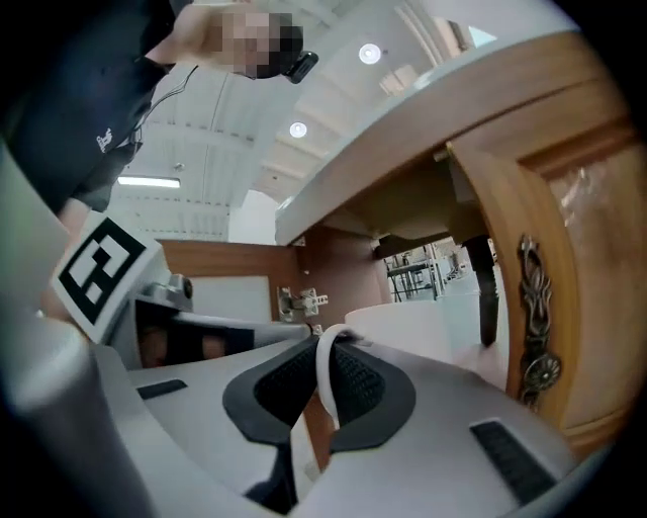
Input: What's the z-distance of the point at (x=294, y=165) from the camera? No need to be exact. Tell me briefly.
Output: The point at (x=294, y=165) is at a depth of 225 inches.
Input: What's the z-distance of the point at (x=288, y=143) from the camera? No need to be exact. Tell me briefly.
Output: The point at (x=288, y=143) is at a depth of 180 inches.
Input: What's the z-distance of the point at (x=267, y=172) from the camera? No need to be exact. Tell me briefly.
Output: The point at (x=267, y=172) is at a depth of 226 inches.
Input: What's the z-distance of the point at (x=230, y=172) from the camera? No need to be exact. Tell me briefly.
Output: The point at (x=230, y=172) is at a depth of 86 inches.
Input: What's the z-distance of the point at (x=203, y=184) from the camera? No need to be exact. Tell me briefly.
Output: The point at (x=203, y=184) is at a depth of 88 inches.
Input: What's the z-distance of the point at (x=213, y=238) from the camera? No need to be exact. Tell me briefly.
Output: The point at (x=213, y=238) is at a depth of 157 inches.
